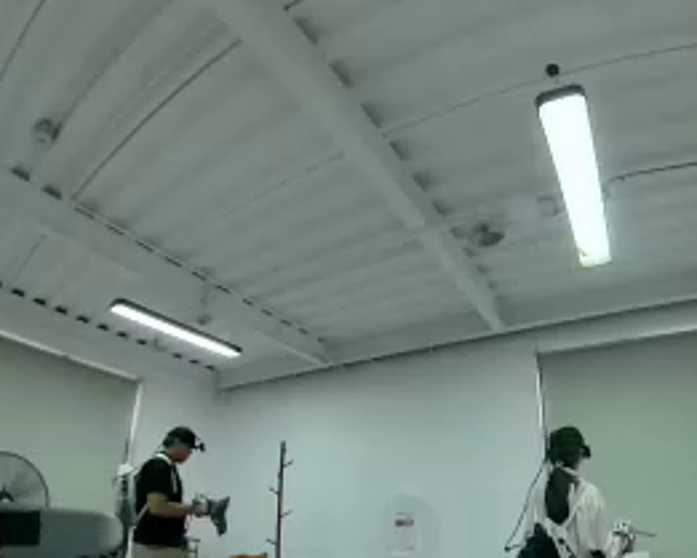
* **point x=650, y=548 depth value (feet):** 7.3
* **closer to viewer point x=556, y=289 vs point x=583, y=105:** point x=583, y=105
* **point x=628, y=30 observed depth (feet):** 5.3
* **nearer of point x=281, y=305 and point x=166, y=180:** point x=166, y=180
